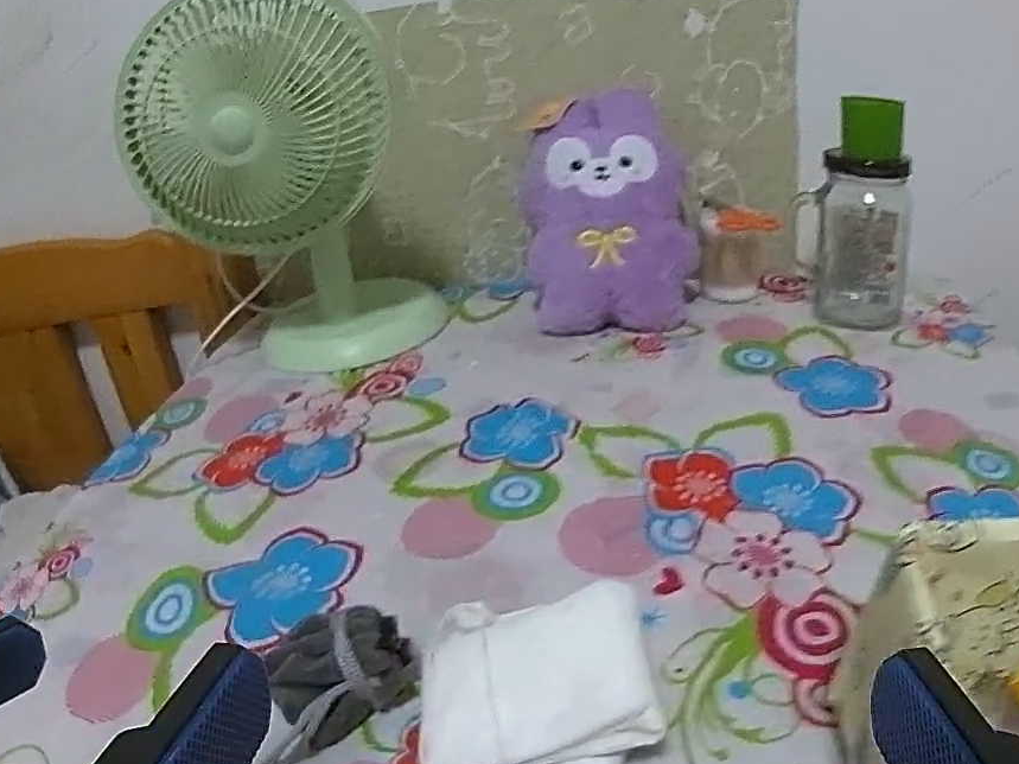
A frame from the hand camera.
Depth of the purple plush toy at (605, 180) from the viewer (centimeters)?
Looks like 55.6 cm.
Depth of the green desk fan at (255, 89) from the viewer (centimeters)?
Looks like 41.3 cm.
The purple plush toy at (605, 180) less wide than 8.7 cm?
no
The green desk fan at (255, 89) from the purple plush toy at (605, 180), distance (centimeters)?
It's about 27.8 cm.
